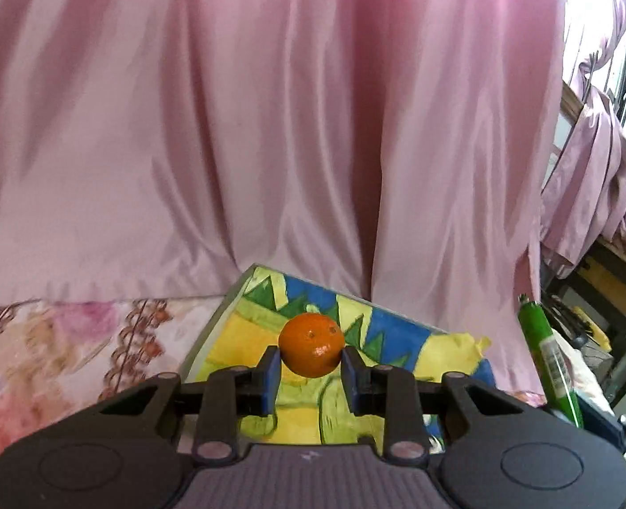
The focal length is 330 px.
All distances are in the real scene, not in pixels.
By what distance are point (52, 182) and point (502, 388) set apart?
0.711 metres

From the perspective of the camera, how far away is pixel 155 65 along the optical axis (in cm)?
35.5

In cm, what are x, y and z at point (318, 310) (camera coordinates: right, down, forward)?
(0.8, 7.4, 43.5)

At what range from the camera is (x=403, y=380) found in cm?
9.1

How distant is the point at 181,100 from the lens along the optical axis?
1.176 ft

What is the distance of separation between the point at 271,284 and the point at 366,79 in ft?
1.026

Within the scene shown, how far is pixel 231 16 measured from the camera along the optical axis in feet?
0.946

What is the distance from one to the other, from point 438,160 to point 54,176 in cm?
52.7

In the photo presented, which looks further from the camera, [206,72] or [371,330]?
[371,330]

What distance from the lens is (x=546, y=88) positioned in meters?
0.370

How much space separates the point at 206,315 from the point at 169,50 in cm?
33.8

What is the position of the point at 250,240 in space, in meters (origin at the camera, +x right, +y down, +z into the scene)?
(-0.089, -0.020, 0.465)

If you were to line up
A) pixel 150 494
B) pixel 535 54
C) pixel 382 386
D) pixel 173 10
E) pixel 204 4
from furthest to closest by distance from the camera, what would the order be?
pixel 535 54 > pixel 173 10 > pixel 204 4 > pixel 382 386 > pixel 150 494

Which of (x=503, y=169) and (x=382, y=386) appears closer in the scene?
(x=382, y=386)

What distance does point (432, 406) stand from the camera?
90 mm

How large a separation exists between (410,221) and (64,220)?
47.7cm

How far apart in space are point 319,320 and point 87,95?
0.422 meters

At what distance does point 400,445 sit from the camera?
0.059 meters

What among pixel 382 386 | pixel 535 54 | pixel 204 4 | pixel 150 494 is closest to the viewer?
pixel 150 494

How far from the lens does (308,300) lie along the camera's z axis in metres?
0.438

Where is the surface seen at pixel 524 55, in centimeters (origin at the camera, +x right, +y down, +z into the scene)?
(34.0, -33.0, 37.6)

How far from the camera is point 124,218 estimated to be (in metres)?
0.391

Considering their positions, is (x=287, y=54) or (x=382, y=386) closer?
(x=382, y=386)
